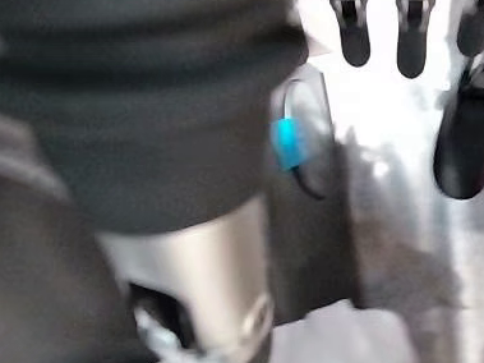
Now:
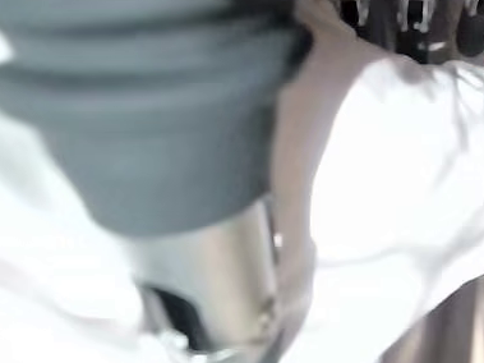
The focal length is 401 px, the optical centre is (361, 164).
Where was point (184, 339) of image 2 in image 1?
on the gripper
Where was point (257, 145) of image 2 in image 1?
on the gripper
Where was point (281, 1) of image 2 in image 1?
on the gripper
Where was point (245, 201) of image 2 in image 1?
on the gripper
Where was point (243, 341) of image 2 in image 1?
on the gripper
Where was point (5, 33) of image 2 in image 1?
on the gripper
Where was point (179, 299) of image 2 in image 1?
on the gripper
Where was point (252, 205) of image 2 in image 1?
on the gripper
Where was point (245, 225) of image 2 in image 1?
on the gripper
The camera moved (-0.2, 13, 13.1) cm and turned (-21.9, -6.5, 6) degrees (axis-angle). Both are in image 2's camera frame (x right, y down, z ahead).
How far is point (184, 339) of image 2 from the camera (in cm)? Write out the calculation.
Same point in image 1: it moves with the camera, so can't triangulate
Depth: about 8.1 cm
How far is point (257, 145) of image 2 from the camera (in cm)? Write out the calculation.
Same point in image 1: it moves with the camera, so can't triangulate
Depth: about 6.6 cm
